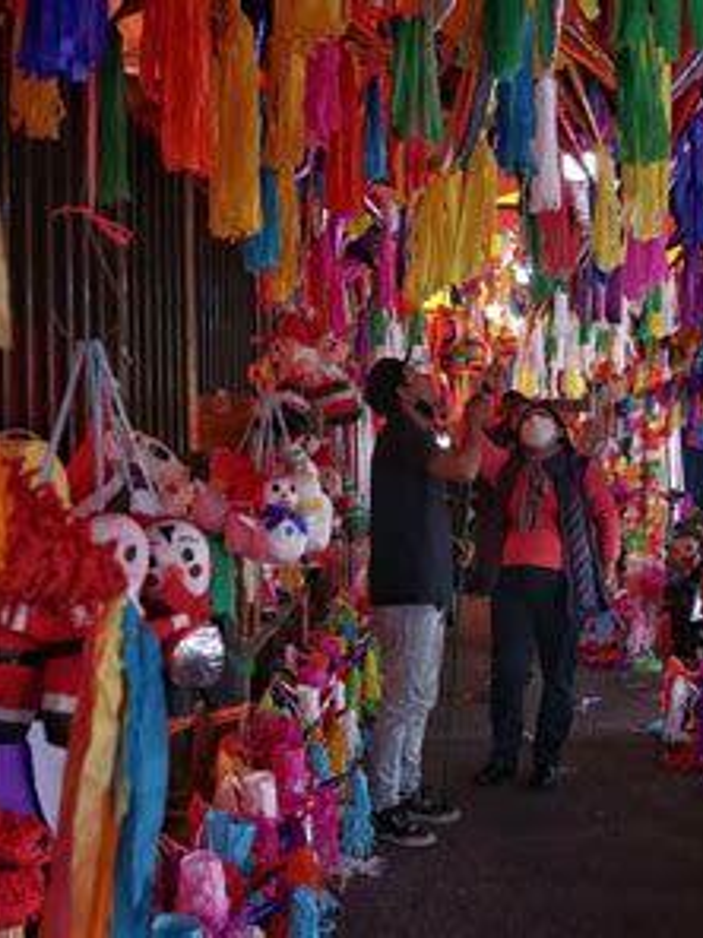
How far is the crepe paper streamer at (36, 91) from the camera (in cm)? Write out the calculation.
Opposite edges: (22, 0), (22, 133)
True size ≈ 17.6 cm
Size in the image = 133 - 0 = 133 px
Focal length ≈ 1160 px
Depth = focal length × true size / size in the image = 1160 × 17.6 / 133 = 153.5 cm
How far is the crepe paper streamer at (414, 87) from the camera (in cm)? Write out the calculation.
Opposite edges: (417, 15), (417, 139)
True size ≈ 19.3 cm
Size in the image = 139 - 15 = 124 px
Depth = focal length × true size / size in the image = 1160 × 19.3 / 124 = 180.5 cm
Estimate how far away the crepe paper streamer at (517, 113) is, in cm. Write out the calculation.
Opposite edges: (524, 29), (523, 181)
True size ≈ 24.0 cm
Size in the image = √((524 - 523)² + (181 - 29)²) = 152 px
Depth = focal length × true size / size in the image = 1160 × 24.0 / 152 = 183.2 cm
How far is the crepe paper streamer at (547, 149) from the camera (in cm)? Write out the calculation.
Opposite edges: (545, 70), (545, 211)
True size ≈ 22.3 cm
Size in the image = 211 - 70 = 141 px
Depth = focal length × true size / size in the image = 1160 × 22.3 / 141 = 183.5 cm
